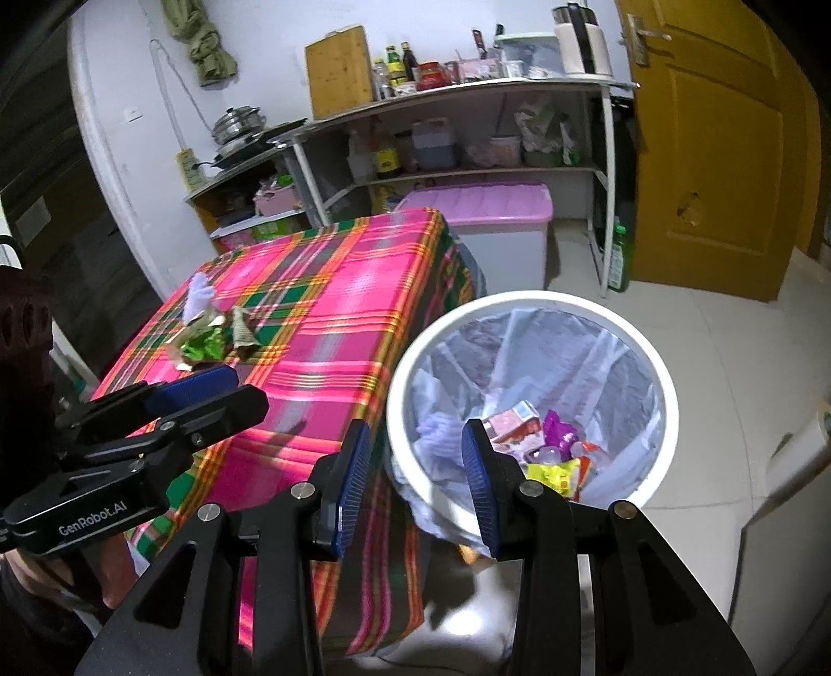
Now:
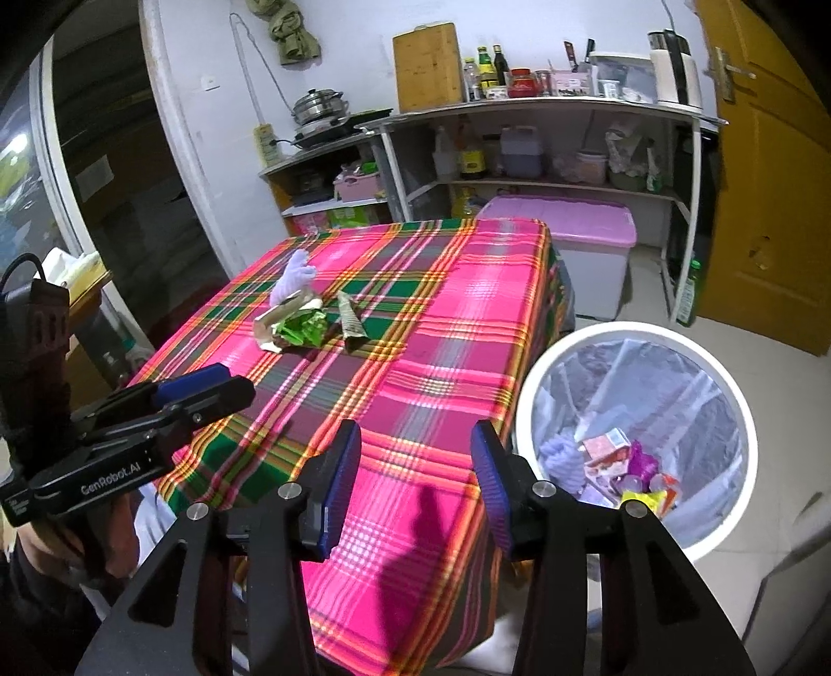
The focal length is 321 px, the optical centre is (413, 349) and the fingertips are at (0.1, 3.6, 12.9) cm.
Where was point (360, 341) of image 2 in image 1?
[252, 349]
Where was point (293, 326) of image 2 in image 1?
[196, 344]
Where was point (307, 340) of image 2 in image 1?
[209, 355]
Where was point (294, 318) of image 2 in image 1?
[196, 337]
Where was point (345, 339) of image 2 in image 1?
[237, 349]
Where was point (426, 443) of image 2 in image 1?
[298, 434]
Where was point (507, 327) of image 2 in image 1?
[379, 316]
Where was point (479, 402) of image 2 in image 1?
[345, 390]
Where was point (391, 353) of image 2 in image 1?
[276, 356]
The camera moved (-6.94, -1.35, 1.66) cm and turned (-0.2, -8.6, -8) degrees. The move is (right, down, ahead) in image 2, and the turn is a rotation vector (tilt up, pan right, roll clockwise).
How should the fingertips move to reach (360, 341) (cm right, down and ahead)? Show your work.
In image 1: (252, 349)
Lens distortion: too large to triangulate
Depth by eye ≈ 32.7 cm
Right of the camera = (x − centre x) × depth / focal length = (360 − 413) × 32.7 / 321 = -5.4 cm
Down from the camera = (y − centre y) × depth / focal length = (341 − 349) × 32.7 / 321 = -0.8 cm
From the fingertips = (right, down, depth) − fingertips = (-5.4, -0.8, 32.7) − (0.1, 3.6, 12.9) = (-5.5, -4.4, 19.8) cm
Would the fingertips close on that exact spot? no
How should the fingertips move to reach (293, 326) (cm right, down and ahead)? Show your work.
In image 1: (196, 344)
Lens distortion: too large to triangulate
Depth by eye ≈ 32.5 cm
Right of the camera ≈ -12.8 cm
Down from the camera ≈ -2.5 cm
From the fingertips = (right, down, depth) − fingertips = (-12.8, -2.5, 32.5) − (0.1, 3.6, 12.9) = (-12.9, -6.1, 19.6) cm
Would the fingertips close on that exact spot? no
